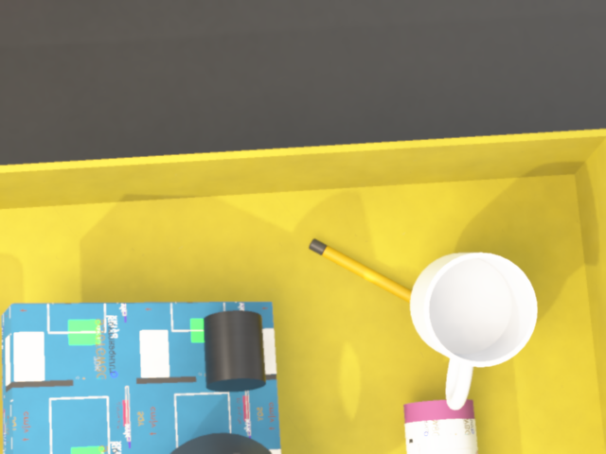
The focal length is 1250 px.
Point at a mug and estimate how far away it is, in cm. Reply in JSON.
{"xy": [472, 314], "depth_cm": 98.3}
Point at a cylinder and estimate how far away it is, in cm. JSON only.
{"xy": [234, 351], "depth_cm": 90.7}
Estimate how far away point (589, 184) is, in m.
1.00
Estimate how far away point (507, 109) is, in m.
1.06
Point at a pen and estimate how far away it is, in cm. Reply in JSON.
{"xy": [361, 270], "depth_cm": 102.3}
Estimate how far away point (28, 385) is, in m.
0.90
